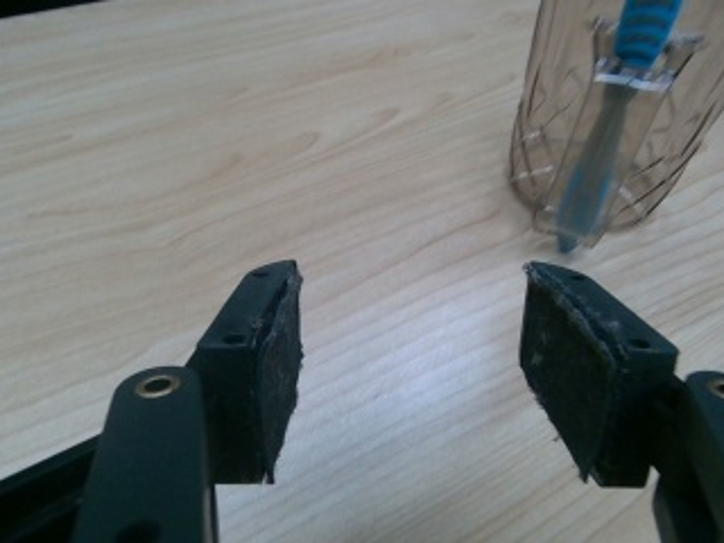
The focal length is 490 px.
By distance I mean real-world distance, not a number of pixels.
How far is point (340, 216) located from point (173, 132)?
0.368 ft

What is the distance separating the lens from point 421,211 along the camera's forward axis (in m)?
0.222

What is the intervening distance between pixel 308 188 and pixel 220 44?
16.5cm

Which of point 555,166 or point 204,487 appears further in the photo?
point 555,166

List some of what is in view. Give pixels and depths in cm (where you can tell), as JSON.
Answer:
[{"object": "glass", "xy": [666, 125]}, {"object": "toothbrush", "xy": [609, 136], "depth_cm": 16.1}]

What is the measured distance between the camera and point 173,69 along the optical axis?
30.7 cm

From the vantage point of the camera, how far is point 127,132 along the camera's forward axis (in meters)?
0.262

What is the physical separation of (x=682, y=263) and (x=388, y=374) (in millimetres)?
134

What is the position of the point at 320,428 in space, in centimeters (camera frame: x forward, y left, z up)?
(15.6, 1.3, -5.0)

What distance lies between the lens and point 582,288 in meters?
0.090

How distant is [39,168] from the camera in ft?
0.793

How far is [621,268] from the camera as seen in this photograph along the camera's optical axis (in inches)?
7.89

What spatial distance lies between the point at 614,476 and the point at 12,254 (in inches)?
9.04

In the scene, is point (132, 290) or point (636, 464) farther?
point (132, 290)

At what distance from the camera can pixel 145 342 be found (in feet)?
0.581

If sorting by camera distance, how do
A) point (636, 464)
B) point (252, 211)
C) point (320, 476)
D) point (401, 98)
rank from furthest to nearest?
point (401, 98) > point (252, 211) > point (320, 476) > point (636, 464)

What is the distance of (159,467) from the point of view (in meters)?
0.054

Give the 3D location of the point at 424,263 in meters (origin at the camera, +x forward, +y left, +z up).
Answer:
(0.202, -0.026, 0.003)
